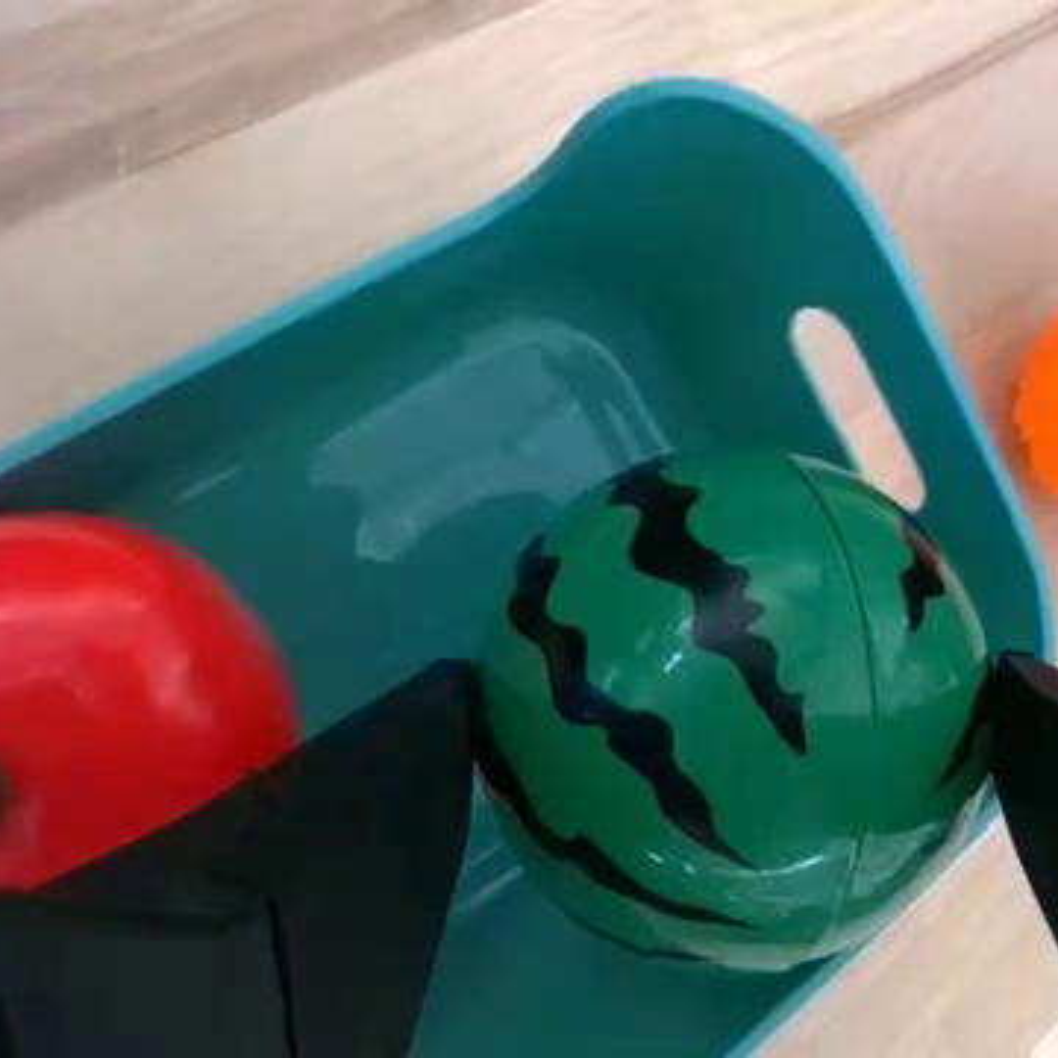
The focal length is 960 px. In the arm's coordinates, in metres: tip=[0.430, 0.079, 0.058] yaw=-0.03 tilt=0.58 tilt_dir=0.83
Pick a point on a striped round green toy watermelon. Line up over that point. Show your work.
Striped round green toy watermelon: at (736, 650)
Going straight down, the gripper lands at: (731, 695)
Error right in the image ~ -0.010 m
Error up in the image ~ 0.007 m
Image right, in the arm's axes = (cos(yaw), sin(yaw)) = (cos(-0.03), sin(-0.03)) = (1.000, -0.030)
Image up, in the arm's axes = (-sin(yaw), cos(yaw)) = (0.030, 1.000)
Move = error right * image right + error up * image up = -0.010 * (1.000, -0.030) + 0.007 * (0.030, 1.000) = (-0.010, 0.007) m
Goal = tip + move = (0.430, 0.079) + (-0.010, 0.007) = (0.420, 0.086) m
Length of the move = sqrt((-0.010)**2 + 0.007**2) = 0.012 m
Lined up before the move (within 0.02 m)? 0.012 < 0.02, so yes
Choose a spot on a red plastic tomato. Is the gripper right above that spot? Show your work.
Red plastic tomato: at (10, 692)
Going straight down, the gripper lands at: (731, 695)
Error right in the image ~ -0.071 m
Error up in the image ~ 0.003 m
Image right, in the arm's axes = (cos(yaw), sin(yaw)) = (cos(-0.03), sin(-0.03)) = (1.000, -0.030)
Image up, in the arm's axes = (-sin(yaw), cos(yaw)) = (0.030, 1.000)
Move = error right * image right + error up * image up = -0.071 * (1.000, -0.030) + 0.003 * (0.030, 1.000) = (-0.071, 0.005) m
Goal = tip + move = (0.430, 0.079) + (-0.071, 0.005) = (0.359, 0.084) m
Length of the move = sqrt((-0.071)**2 + 0.005**2) = 0.071 m
Lined up (within 0.02 m)? 0.071 >= 0.02, so no
